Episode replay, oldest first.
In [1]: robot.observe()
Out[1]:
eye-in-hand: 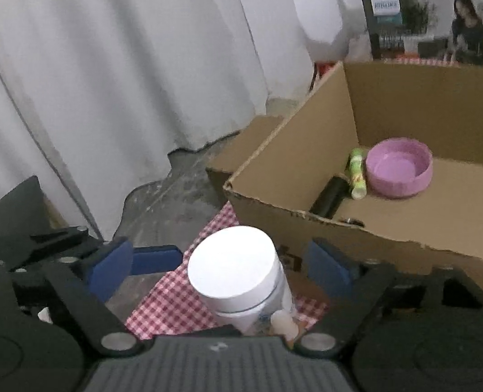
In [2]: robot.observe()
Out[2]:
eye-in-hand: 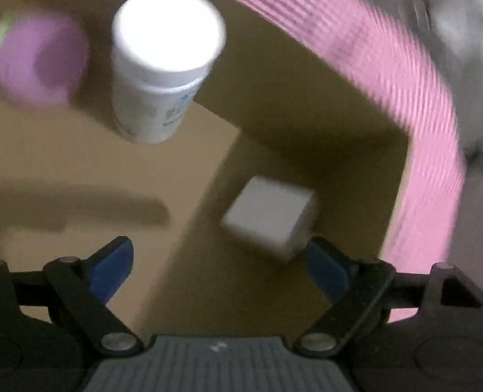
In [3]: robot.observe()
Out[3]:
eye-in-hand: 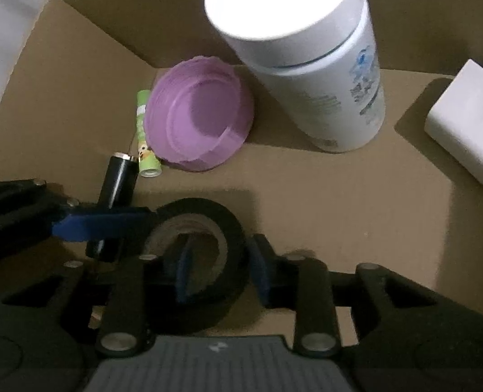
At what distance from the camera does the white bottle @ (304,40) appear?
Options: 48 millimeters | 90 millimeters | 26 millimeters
90 millimeters
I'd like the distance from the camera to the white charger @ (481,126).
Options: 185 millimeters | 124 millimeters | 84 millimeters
124 millimeters
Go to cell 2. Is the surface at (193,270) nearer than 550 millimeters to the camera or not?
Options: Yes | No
Yes
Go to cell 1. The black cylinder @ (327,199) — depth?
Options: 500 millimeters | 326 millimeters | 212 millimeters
326 millimeters
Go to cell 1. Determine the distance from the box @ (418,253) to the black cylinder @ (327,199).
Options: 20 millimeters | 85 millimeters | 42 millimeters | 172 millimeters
172 millimeters
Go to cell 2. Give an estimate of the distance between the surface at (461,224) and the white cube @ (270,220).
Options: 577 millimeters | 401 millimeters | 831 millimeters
577 millimeters
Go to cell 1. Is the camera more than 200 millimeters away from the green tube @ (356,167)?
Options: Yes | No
Yes
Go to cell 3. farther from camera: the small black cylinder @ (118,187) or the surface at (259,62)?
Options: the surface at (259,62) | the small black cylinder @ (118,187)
the small black cylinder @ (118,187)
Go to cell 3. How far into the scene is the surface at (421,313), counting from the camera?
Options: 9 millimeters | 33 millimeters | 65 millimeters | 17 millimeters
65 millimeters
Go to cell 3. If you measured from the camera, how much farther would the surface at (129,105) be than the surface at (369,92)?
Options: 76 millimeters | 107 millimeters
107 millimeters
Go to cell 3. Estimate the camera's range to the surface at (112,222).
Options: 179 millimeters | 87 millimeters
179 millimeters
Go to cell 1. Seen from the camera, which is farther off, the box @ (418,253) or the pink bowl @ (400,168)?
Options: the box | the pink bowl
the pink bowl
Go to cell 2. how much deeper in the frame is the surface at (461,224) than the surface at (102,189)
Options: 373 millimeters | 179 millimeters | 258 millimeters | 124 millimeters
373 millimeters
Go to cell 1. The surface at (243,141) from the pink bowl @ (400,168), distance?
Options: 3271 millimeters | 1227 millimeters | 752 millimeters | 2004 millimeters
752 millimeters
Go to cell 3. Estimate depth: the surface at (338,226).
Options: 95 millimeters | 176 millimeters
176 millimeters
